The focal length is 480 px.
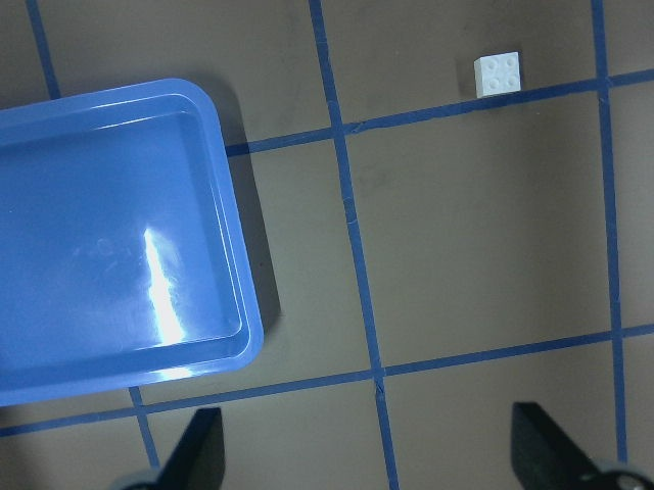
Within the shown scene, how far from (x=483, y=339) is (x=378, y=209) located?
16.8 centimetres

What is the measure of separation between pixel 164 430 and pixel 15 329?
0.178m

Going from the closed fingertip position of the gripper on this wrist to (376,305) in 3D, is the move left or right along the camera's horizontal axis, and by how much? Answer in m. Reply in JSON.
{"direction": "right", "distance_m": 0.035}

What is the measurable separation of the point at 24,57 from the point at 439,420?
522 millimetres

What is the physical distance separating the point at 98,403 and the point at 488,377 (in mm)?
399

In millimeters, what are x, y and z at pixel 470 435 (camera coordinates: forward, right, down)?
(492, 147, 198)

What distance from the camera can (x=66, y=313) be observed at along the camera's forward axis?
46.5 centimetres

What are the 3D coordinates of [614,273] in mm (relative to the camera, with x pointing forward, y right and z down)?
(456, 274, 27)

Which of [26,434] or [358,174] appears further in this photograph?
[26,434]

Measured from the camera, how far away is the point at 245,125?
429mm

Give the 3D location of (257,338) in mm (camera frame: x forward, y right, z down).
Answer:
(438, -66, 86)

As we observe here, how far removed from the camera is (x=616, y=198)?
1.446ft

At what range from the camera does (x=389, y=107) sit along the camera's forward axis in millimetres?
425

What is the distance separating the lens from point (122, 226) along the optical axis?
0.447 metres

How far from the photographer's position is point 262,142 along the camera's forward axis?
432 mm

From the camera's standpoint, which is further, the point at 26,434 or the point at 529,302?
the point at 26,434

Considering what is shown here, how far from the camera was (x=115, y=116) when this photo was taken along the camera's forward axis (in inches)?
16.45

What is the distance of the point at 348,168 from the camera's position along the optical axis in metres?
0.437

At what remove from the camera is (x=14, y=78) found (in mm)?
422

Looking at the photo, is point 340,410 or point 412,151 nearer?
point 412,151

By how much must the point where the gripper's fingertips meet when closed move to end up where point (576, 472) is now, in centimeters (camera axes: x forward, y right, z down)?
(-5.0, 4.6, -0.5)

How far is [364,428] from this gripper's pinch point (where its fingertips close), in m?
0.357

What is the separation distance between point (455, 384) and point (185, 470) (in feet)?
1.353

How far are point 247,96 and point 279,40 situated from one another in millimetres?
55

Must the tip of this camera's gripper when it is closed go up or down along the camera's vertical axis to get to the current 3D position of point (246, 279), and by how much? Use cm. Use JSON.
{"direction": "up", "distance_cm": 2.7}
